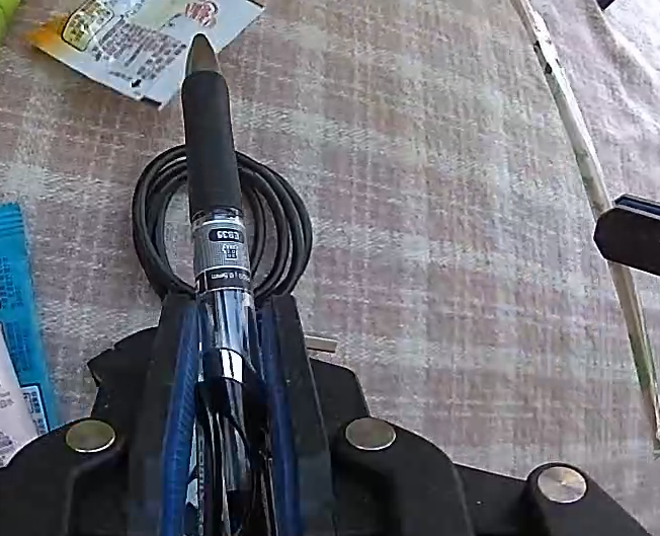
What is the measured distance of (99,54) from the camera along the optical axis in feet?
0.591

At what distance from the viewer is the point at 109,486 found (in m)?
0.072

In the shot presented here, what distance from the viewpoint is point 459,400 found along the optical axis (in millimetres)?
233

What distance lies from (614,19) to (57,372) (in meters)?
0.389

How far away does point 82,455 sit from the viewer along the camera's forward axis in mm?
72

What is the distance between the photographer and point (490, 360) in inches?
9.63

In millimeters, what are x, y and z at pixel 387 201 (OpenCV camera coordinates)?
(22, -25, 234)

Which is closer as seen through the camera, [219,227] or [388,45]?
[219,227]

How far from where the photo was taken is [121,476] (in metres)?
0.073

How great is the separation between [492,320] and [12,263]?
0.590ft

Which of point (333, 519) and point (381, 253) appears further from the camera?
point (381, 253)

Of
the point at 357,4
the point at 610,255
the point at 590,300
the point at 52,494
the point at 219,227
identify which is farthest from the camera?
the point at 590,300

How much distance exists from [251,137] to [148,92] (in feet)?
0.134

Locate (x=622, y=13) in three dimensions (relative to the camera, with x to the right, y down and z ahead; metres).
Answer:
(0.210, -0.163, 0.374)

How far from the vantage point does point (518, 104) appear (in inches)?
11.30

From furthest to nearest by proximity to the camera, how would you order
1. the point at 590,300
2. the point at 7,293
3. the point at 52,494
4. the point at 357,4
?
the point at 590,300, the point at 357,4, the point at 7,293, the point at 52,494

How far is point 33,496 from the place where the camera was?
64 mm

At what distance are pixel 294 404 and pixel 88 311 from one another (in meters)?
0.109

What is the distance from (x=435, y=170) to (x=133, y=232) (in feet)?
0.415

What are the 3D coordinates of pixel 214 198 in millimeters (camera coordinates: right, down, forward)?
(-24, -14, 126)

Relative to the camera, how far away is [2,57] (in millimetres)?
171

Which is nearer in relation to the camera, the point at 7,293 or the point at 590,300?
the point at 7,293

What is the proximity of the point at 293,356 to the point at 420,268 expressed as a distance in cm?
14.5
